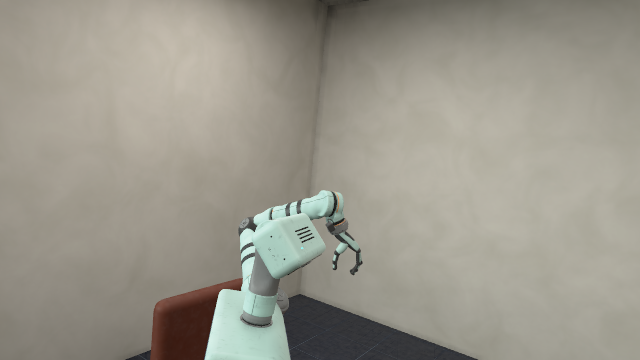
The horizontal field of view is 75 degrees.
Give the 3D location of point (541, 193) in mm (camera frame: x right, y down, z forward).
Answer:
(1653, 101, 3125)

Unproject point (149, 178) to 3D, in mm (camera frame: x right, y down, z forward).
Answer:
(-1168, -10, 2869)

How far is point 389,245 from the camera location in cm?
385.9

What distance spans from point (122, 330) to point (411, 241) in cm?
238.2

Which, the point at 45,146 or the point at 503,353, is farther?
the point at 503,353

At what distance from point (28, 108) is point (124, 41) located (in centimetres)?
69.5

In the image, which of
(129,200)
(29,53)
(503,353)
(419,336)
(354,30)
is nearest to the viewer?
(29,53)

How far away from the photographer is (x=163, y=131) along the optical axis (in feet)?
9.54

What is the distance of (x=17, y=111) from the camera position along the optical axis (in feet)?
7.22

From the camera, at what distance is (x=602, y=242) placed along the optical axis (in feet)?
9.54

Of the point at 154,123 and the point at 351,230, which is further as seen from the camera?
the point at 351,230

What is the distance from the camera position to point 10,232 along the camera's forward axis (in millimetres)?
2246

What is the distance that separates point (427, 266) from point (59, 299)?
274.4 centimetres

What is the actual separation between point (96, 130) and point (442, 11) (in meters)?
2.83

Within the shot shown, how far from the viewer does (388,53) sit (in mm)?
3839

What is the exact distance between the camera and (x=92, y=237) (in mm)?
2605

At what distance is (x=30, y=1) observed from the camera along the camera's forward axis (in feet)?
7.16

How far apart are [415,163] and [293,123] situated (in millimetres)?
1213

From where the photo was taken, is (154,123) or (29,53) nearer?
(29,53)

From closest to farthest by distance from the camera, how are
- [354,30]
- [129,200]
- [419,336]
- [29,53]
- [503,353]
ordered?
1. [29,53]
2. [129,200]
3. [503,353]
4. [419,336]
5. [354,30]

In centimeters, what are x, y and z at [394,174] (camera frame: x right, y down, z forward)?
(68.0, -5.0, 382.0)

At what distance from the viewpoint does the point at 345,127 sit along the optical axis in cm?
411.9

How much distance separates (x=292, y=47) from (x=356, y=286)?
7.709ft
